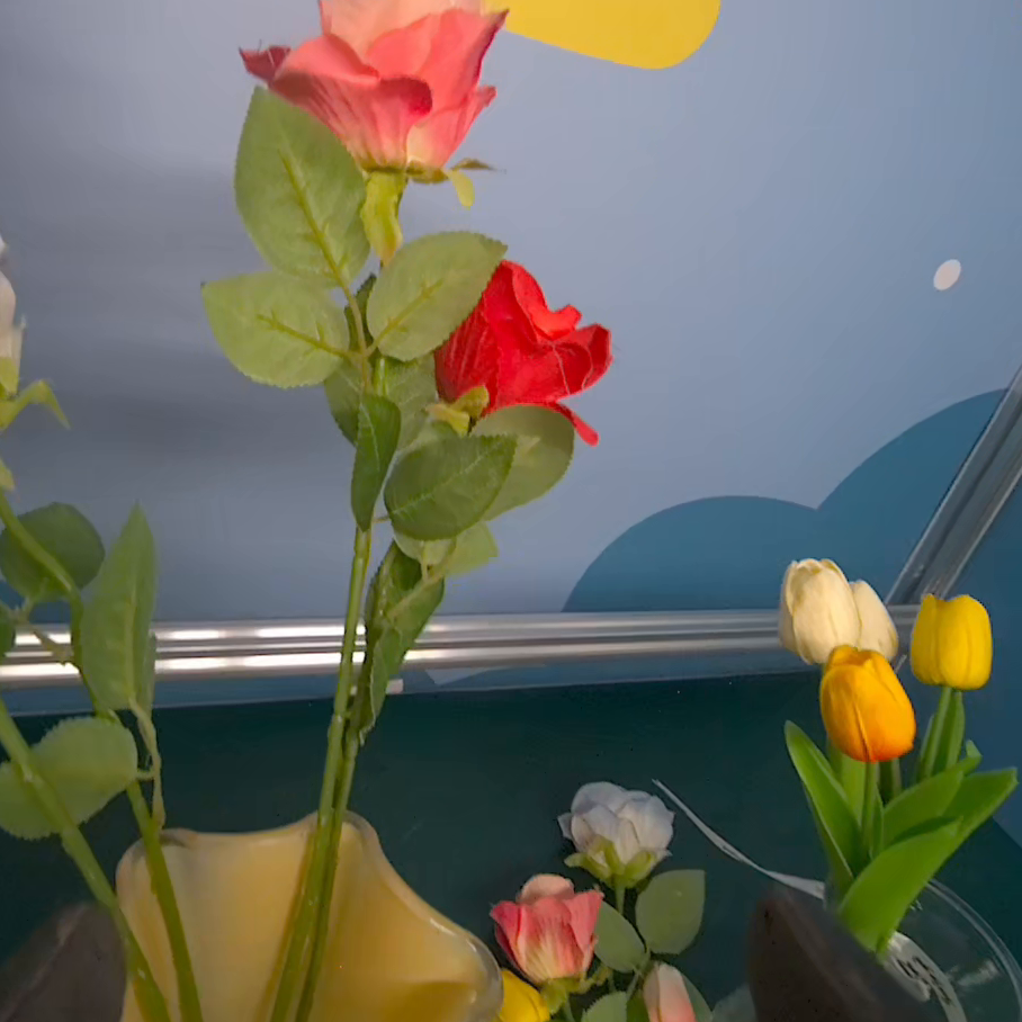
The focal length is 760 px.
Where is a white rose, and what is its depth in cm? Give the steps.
Pixel: (621, 823)
Edges: (560, 820), (666, 849)
Size in pixels = √((666 − 560)² + (849 − 820)²) = 110 px
Actual size ≈ 7.4 cm
Depth = focal length × actual size ÷ size in pixels = 760 × 7.4 ÷ 110 = 51.1 cm
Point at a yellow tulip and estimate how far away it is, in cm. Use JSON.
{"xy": [869, 715], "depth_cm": 29.2}
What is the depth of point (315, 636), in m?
0.59
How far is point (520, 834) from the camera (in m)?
0.54
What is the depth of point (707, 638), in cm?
70.5
